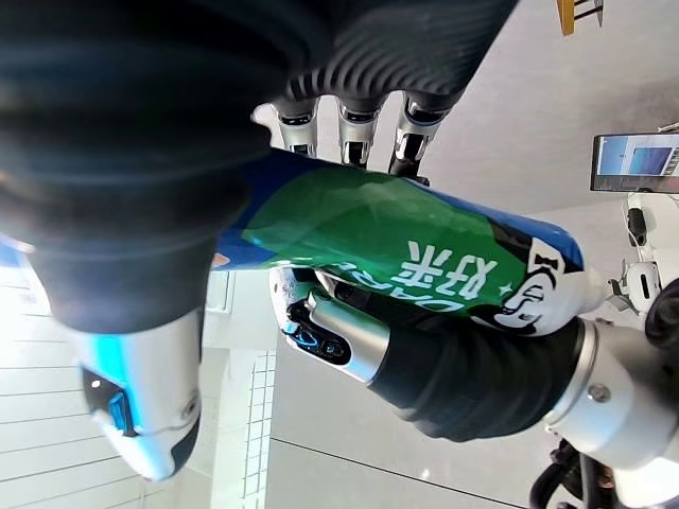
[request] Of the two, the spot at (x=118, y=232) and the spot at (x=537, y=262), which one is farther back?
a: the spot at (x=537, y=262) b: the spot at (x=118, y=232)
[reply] a
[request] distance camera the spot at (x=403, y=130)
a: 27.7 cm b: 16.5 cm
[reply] b
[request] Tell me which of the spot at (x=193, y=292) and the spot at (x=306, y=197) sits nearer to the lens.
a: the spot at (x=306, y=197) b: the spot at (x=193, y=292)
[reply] b
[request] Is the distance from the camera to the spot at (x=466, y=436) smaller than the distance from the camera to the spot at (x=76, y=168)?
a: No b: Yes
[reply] a
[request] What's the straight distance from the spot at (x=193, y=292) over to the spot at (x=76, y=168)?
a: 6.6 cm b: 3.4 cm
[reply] b
